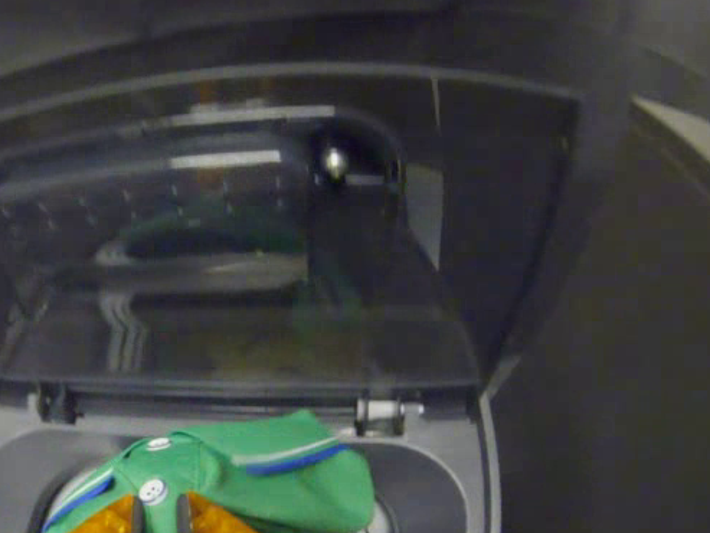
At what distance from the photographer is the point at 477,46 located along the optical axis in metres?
0.466

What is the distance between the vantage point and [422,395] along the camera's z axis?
0.862 feet

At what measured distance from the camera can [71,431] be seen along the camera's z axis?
224mm

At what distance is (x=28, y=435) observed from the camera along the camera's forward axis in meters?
0.215

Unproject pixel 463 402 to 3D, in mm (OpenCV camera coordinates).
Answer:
(70, 87, 264)

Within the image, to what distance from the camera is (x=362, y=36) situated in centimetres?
43.3

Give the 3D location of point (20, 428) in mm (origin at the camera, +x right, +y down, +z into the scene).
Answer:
(-200, 117, 216)

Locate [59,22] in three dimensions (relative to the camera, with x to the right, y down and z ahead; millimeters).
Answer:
(-245, -288, 323)

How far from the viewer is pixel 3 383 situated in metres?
0.234

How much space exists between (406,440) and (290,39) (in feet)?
1.353

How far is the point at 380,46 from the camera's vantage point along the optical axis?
1.460 feet

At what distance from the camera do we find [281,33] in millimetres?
408

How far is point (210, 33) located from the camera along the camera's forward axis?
0.387 m
